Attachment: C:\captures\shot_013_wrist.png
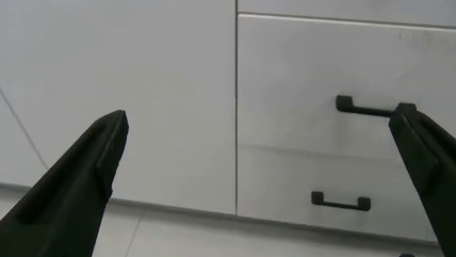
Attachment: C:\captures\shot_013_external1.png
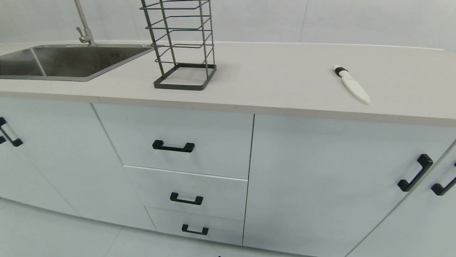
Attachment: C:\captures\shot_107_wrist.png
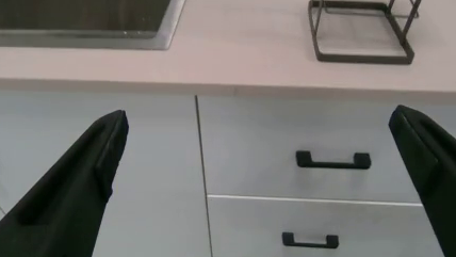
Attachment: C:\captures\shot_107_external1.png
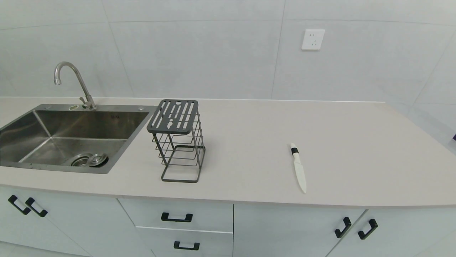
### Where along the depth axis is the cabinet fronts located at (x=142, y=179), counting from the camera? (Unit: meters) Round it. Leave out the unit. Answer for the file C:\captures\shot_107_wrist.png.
0.51

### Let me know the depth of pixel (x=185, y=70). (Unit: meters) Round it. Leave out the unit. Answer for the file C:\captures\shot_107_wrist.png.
0.39

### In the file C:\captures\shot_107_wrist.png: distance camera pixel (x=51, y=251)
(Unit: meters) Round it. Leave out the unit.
0.07

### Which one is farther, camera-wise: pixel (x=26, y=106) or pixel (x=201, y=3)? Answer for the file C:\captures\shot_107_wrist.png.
pixel (x=201, y=3)

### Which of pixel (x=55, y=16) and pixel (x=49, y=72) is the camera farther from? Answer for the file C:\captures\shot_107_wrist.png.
pixel (x=55, y=16)

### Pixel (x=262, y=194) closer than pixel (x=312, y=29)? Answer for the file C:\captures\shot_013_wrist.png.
no

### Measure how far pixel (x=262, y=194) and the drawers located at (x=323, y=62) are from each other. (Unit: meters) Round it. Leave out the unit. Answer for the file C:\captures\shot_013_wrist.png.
0.28

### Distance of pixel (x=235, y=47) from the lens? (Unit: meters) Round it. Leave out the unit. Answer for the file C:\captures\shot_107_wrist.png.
0.42

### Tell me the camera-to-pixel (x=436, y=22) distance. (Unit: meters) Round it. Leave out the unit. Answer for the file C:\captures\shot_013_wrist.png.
0.37

